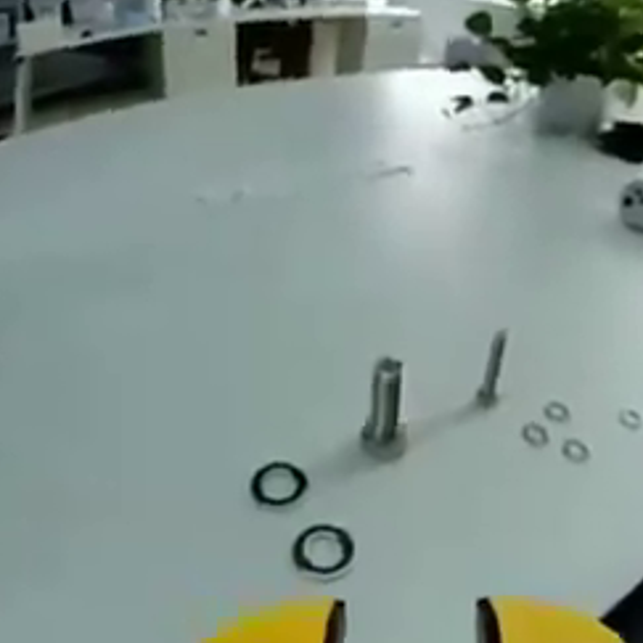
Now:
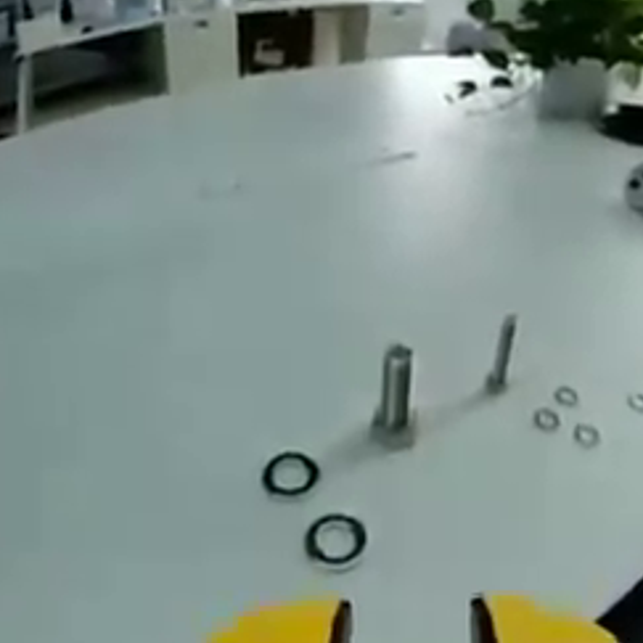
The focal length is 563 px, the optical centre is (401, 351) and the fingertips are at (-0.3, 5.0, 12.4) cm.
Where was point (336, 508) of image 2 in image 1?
[324, 519]
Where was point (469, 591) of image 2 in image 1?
[473, 594]
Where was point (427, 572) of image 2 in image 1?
[418, 581]
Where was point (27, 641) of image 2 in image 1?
out of view
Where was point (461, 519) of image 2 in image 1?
[450, 531]
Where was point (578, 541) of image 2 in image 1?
[566, 553]
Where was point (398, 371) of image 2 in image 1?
[387, 384]
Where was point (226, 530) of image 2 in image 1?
[213, 538]
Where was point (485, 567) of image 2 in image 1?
[476, 576]
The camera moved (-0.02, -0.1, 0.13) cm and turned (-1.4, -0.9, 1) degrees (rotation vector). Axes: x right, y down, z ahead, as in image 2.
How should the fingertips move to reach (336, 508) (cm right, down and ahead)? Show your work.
Same point in image 1: (324, 519)
Lens distortion: small
With the camera's turn undone = (324, 519) rotated by (1.4, 0.9, -1) degrees = (336, 505)
Disparity in y = 505 - 508 = -3 px, too small to triangulate
Depth by eye: about 32.4 cm
Right of the camera: about -3.9 cm
Down from the camera: about 9.3 cm
Offset = (right, down, depth) - fingertips = (-3.9, 9.3, 32.4) - (-0.3, 5.0, 12.4) = (-3.6, 4.3, 20.0) cm
Would closing now pinch that exact spot? no
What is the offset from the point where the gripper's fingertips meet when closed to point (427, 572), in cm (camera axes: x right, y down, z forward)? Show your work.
Same point in image 1: (418, 581)
Lens distortion: too large to triangulate
Depth by eye: about 29.4 cm
Right of the camera: about 1.4 cm
Down from the camera: about 12.2 cm
Offset = (right, down, depth) - fingertips = (1.4, 12.2, 29.4) - (-0.3, 5.0, 12.4) = (1.7, 7.2, 17.0) cm
Would closing now pinch that exact spot? no
